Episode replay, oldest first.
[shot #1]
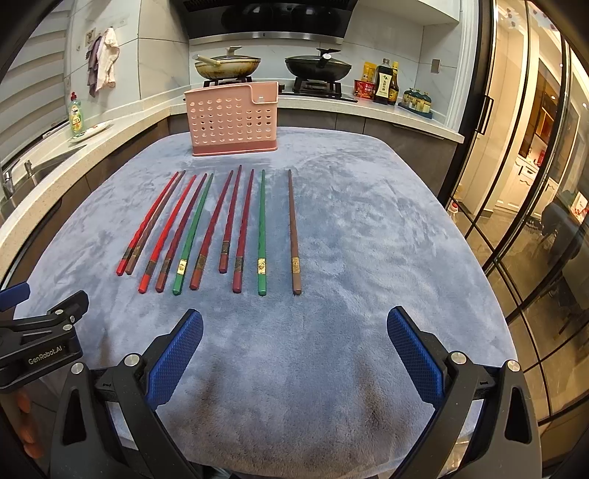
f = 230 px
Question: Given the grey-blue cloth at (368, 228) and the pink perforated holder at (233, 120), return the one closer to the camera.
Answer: the grey-blue cloth

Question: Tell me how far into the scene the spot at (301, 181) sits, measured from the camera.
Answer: 346 mm

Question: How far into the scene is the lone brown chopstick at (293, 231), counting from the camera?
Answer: 257 mm

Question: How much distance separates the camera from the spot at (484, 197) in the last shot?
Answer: 1665 mm

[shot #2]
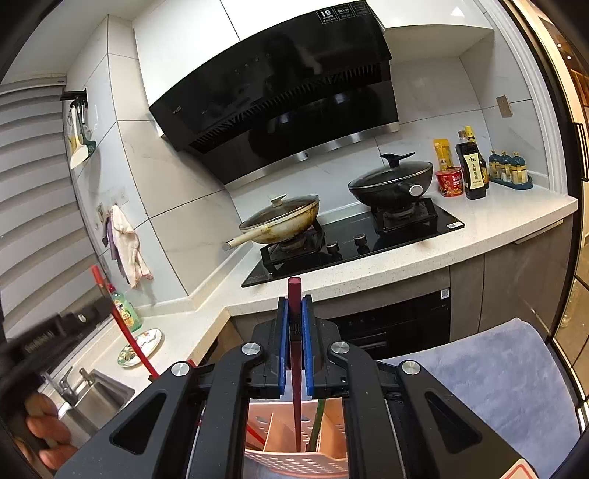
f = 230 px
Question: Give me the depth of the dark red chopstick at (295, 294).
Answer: 112 mm

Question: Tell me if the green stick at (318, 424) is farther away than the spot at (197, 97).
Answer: no

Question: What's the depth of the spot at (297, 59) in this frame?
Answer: 553 mm

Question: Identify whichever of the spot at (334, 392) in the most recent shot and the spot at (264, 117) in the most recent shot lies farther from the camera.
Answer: the spot at (264, 117) in the most recent shot

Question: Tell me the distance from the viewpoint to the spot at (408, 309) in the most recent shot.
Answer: 580 mm

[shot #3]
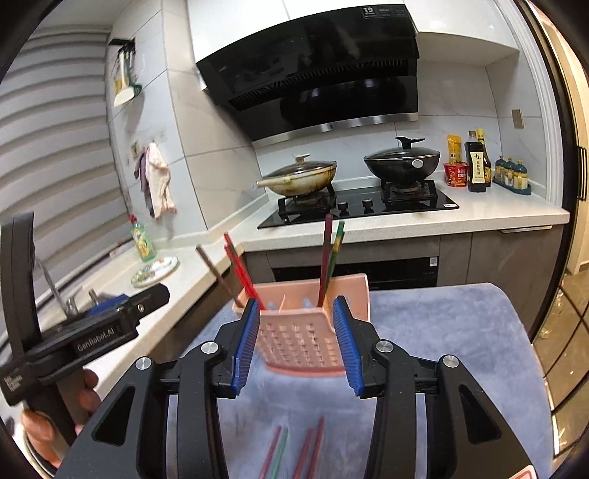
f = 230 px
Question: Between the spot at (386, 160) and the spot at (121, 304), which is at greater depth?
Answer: the spot at (386, 160)

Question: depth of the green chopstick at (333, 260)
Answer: 291 mm

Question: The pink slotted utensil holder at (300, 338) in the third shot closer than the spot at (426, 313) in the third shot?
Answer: yes

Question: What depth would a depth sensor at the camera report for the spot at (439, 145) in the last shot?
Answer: 929 mm

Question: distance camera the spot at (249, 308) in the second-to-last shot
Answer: 665 mm

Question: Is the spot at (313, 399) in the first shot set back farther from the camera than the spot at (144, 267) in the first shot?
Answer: no

